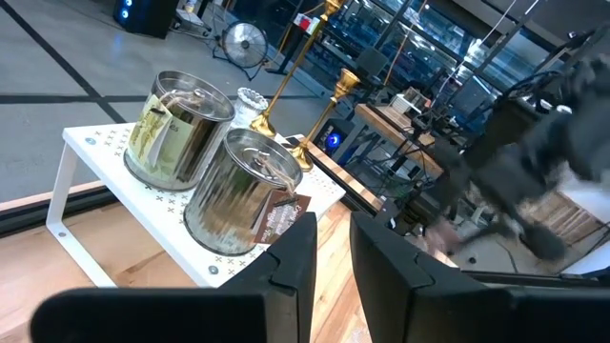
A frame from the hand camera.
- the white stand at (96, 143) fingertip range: 282 millimeters
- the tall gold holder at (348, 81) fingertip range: 373 millimeters
